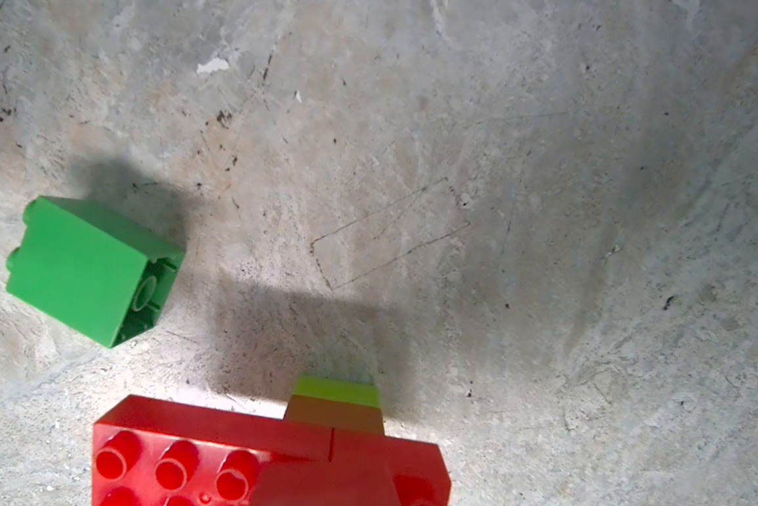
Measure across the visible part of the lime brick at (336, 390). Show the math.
True span ≈ 3.1 cm
Edge pixels: (295, 384), (379, 397)
Apparent span = sqrt((379 - 295)^2 + (397 - 384)^2) = 85 px
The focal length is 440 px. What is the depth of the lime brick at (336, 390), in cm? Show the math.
Depth = focal length * true span / apparent span = 440 * 3.1 / 85 = 16.0 cm
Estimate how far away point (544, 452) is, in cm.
17.2
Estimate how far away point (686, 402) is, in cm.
16.6
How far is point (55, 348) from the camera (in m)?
0.17
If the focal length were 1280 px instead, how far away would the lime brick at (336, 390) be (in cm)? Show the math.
Depth = focal length * true span / apparent span = 1280 * 3.1 / 85 = 46.7 cm
